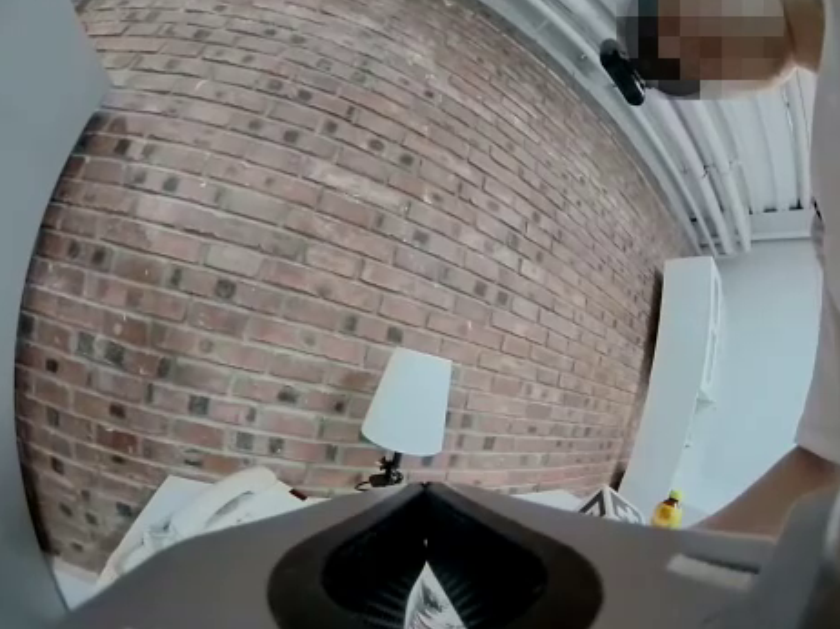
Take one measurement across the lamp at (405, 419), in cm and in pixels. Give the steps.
True size ≈ 14.2 cm
Edges: (367, 415), (445, 425)
Size in the image = √((445 - 367)² + (425 - 415)²) = 79 px
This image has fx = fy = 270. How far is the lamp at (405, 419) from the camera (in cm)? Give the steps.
Depth = focal length × true size / size in the image = 270 × 14.2 / 79 = 48.5 cm
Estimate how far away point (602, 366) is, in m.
1.049
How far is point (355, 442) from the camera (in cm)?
60.0
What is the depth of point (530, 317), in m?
0.812
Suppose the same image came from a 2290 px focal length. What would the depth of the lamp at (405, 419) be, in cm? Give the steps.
Depth = focal length × true size / size in the image = 2290 × 14.2 / 79 = 411.6 cm
